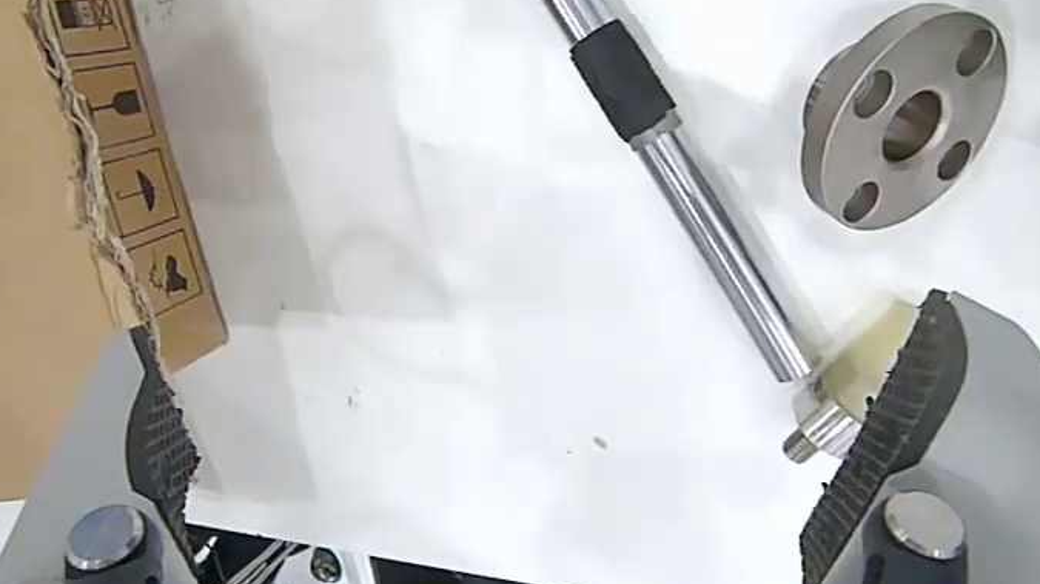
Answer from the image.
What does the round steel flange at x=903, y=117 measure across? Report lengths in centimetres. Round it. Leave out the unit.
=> 6
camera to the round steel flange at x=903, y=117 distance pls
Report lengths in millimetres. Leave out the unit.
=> 177
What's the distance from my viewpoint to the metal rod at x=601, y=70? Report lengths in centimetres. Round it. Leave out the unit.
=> 22
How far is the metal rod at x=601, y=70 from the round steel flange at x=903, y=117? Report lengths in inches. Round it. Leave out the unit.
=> 3
